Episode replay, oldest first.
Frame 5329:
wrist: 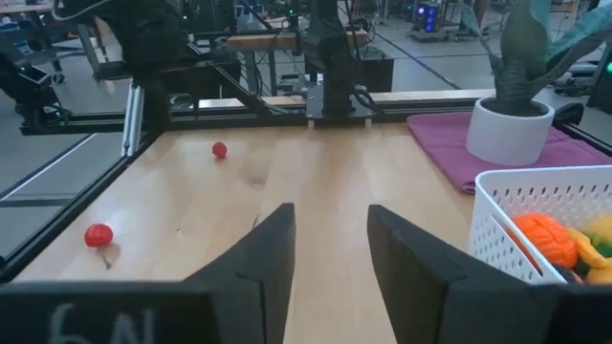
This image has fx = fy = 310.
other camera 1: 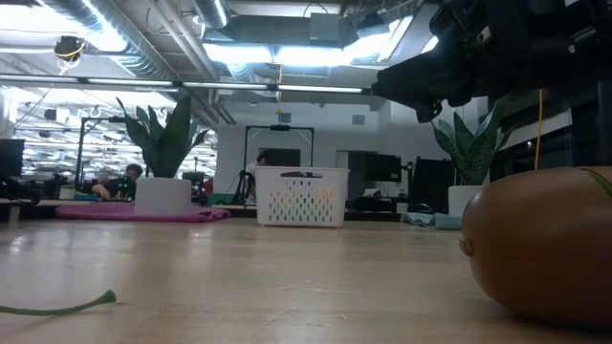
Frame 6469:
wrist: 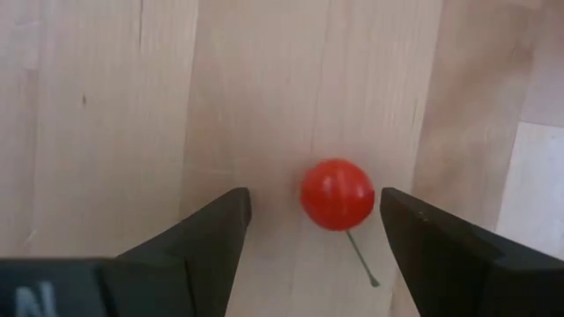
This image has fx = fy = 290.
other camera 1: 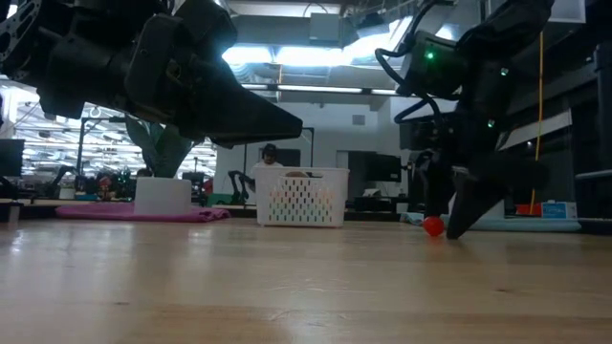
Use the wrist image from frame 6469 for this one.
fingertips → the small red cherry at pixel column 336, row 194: 2cm
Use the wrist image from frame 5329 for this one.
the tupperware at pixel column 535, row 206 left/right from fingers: right: 21cm
